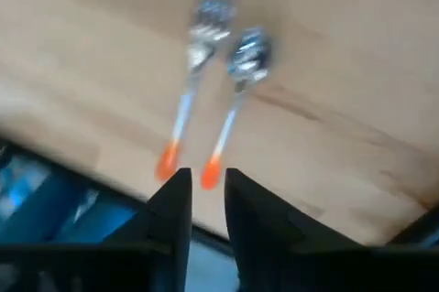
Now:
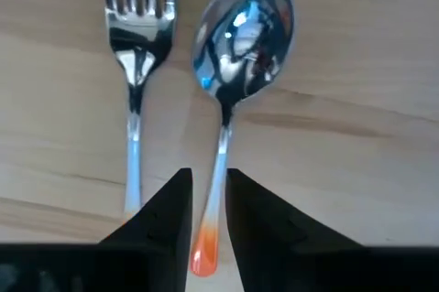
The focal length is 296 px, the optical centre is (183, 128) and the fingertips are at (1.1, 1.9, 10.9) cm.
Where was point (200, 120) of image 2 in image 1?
[225, 91]
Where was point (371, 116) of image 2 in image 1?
[315, 107]
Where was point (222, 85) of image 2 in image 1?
[238, 73]
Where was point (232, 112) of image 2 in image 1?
[242, 89]
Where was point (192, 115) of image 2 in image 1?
[221, 87]
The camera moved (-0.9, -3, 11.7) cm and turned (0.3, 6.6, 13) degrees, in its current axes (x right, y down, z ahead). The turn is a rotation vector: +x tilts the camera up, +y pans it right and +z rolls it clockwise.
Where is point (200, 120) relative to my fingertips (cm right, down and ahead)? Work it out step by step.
In image 1: (225, 91)
Lens distortion: small
Without the rotation = (225, 91) rotated by (-0.3, -6.6, -13) degrees = (182, 88)
Parallax in y = 88 − 120 = -32 px
Pixels from centre = 88 − 128 = -40 px
Depth = (focal length × move down − pixels from centre × move ahead) / parallax = (296 × (-3) − (-40) × 11.7) / (-32) = (-888 − (-468)) / (-32) = -420 / (-32) = 13.1 cm
Right of the camera = (x − centre x) × depth / focal length = (200 − 183) × 13.1 / 296 = 0.8 cm
Down from the camera = (y − centre y) × depth / focal length = (120 − 128) × 13.1 / 296 = -0.4 cm
From the fingertips = (right, down, depth) − fingertips = (0.8, -0.4, 13.1) − (1.1, 1.9, 10.9) = (-0.3, -2.3, 2.2) cm
Is that point where the fingertips would close? no
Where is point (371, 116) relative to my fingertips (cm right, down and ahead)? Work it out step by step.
In image 1: (315, 107)
Lens distortion: small
Without the rotation = (315, 107) rotated by (-0.3, -6.6, -13) degrees = (269, 85)
Parallax in x = 269 − 371 = -102 px
Pixels from centre = 269 − 183 = 86 px
Depth = (focal length × move right − pixels from centre × move ahead) / parallax = (296 × (-0.9) − 86 × 11.7) / (-102) = (-266.4 − 1006.2) / (-102) = -1272.6 / (-102) = 12.5 cm
Right of the camera ≈ 8.1 cm
Down from the camera ≈ -0.5 cm
From the fingertips = (right, down, depth) − fingertips = (8.1, -0.5, 12.5) − (1.1, 1.9, 10.9) = (7.0, -2.4, 1.6) cm
Is that point where the fingertips would close? no
